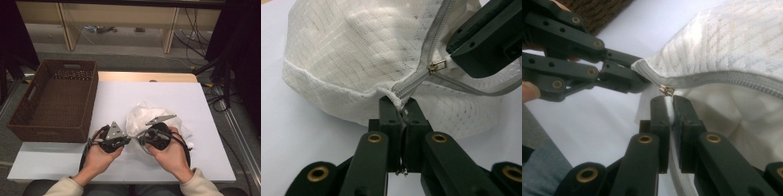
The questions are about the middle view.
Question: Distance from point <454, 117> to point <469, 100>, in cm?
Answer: Roughly 2 cm.

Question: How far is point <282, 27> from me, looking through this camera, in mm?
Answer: Around 292 mm.

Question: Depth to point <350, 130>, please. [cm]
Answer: 19 cm.

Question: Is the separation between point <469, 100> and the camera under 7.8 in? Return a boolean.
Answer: true

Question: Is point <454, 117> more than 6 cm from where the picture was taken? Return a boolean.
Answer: true

